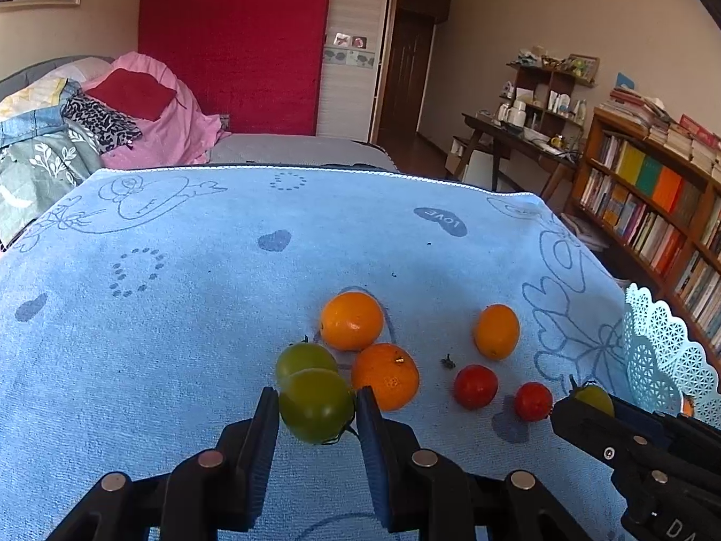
Could you tell me the width of the green tomato at (316, 402)? (in centimeters)
3 centimeters

distance from the green tomato at (316, 402) to the blue patterned towel at (132, 327)? (in centimeters)
16 centimeters

What's the camera depth reading for the green tomato at (316, 402)? (in centimeters)
12 centimeters

Compare the orange tomato at (384, 368) with the blue patterned towel: which one is closer to the camera?
the orange tomato

